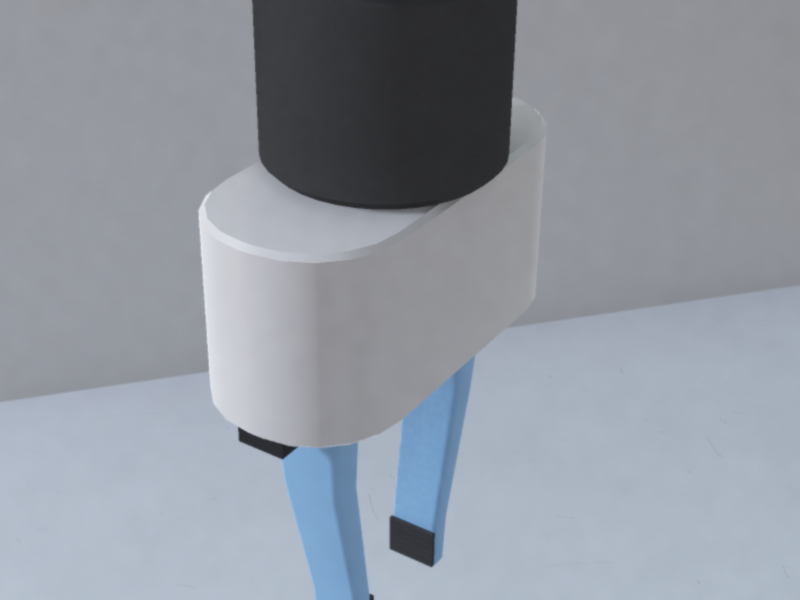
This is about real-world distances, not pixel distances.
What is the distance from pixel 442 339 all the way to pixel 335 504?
0.201 feet

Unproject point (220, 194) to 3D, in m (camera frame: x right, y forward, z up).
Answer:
(-0.049, 0.382, 0.029)

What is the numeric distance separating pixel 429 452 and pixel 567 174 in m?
0.533

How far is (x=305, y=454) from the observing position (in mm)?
413

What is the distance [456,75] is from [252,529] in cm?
51.0

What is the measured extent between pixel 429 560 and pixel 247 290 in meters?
0.167

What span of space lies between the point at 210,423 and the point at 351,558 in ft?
1.620

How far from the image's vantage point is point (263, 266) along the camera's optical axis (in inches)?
14.03

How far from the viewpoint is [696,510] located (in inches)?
32.93

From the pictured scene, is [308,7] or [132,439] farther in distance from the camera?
[132,439]

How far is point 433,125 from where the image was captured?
36.2 cm

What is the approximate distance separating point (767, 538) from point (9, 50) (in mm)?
527

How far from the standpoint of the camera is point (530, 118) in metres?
0.429

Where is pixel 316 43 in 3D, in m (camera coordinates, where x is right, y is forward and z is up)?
(-0.021, 0.353, 0.064)

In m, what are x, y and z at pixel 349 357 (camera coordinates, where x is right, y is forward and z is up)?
(-0.013, 0.369, -0.015)

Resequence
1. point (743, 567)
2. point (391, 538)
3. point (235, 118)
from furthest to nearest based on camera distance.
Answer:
point (235, 118), point (743, 567), point (391, 538)

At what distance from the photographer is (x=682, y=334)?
1.019 m

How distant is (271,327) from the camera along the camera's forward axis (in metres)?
0.365

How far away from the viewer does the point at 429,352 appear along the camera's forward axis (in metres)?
0.395

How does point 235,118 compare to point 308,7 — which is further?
point 235,118

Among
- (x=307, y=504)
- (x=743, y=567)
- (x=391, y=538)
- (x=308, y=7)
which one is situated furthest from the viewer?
(x=743, y=567)

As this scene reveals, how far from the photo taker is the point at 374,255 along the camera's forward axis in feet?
1.173
